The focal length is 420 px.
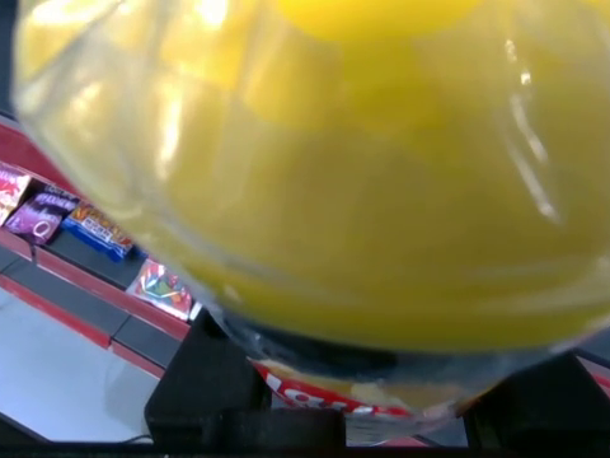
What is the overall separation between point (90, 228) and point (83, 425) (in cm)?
61.9

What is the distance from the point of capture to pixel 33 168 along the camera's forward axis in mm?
396

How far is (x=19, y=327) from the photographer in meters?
1.257

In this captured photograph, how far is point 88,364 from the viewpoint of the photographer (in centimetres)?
117.3

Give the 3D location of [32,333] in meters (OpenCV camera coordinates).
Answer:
(-0.791, 0.305, 1.240)

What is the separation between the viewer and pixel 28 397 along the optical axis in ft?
3.778

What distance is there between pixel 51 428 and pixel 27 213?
61.7cm

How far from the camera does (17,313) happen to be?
4.197 feet

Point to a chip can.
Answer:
(376,191)

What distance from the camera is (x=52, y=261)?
0.807 metres

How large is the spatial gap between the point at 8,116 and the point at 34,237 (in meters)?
0.507

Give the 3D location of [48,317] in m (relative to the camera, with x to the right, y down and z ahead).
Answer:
(-0.755, 0.261, 1.259)

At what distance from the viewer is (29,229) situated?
0.822m

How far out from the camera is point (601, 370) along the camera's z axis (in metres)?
0.230
